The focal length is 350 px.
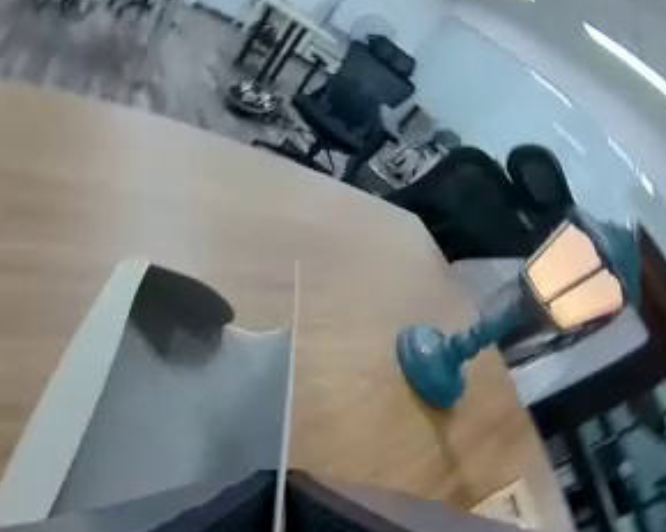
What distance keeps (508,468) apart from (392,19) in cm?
638.2

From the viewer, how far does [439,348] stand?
0.277 m

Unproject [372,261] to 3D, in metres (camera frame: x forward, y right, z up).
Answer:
(0.367, 0.041, 0.005)

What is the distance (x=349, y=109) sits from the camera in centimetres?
223.6

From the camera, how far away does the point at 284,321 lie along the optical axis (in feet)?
0.759

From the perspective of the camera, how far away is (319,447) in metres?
0.183

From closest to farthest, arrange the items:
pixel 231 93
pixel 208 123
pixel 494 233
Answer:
pixel 494 233 < pixel 208 123 < pixel 231 93

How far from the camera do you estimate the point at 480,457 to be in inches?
10.77

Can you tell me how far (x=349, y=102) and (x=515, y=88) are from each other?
376.8cm

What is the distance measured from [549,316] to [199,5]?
584.9 cm

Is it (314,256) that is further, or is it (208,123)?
(208,123)

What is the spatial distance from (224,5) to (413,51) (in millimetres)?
3056

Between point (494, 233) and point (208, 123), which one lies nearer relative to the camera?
point (494, 233)

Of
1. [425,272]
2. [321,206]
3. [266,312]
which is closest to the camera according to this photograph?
[266,312]

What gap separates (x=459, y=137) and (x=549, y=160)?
4705mm

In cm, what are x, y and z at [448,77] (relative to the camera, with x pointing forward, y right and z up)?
(509.6, 182.9, 294.4)

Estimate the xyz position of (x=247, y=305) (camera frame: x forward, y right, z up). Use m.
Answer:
(0.219, -0.055, -0.025)

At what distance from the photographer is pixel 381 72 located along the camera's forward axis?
85.69 inches

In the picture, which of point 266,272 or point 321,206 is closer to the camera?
point 266,272

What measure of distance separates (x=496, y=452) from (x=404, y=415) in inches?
5.35

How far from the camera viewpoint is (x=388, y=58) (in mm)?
2172

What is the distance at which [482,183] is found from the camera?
0.935m

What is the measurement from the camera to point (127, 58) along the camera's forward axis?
6.709 ft
